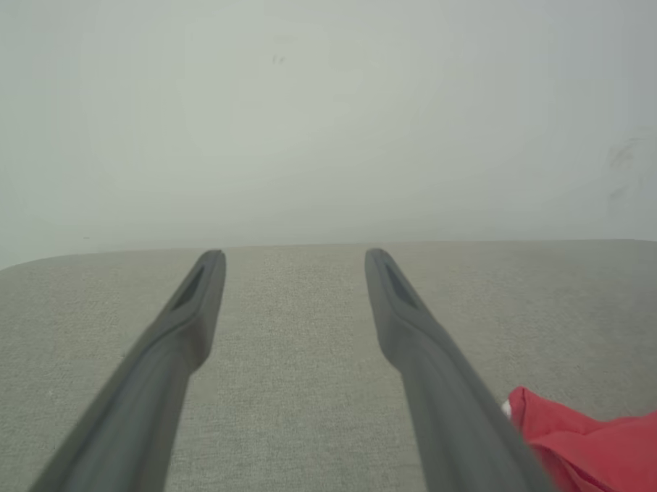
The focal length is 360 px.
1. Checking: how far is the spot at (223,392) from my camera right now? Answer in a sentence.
The estimated depth of the spot at (223,392) from the camera is 27.0 centimetres.
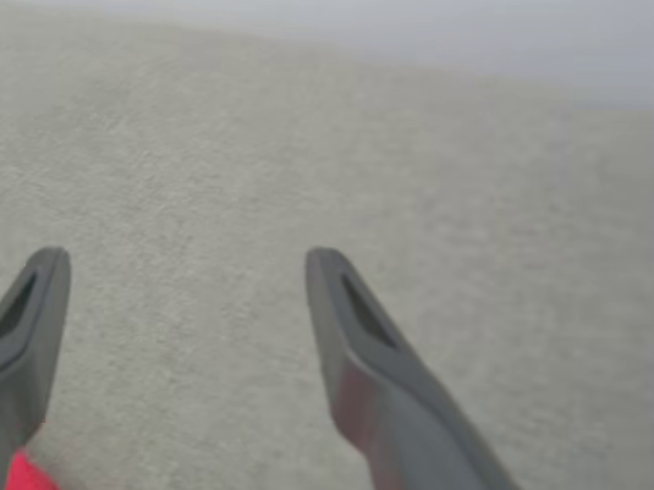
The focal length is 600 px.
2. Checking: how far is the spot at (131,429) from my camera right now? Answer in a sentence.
The estimated depth of the spot at (131,429) from the camera is 23.3 centimetres.
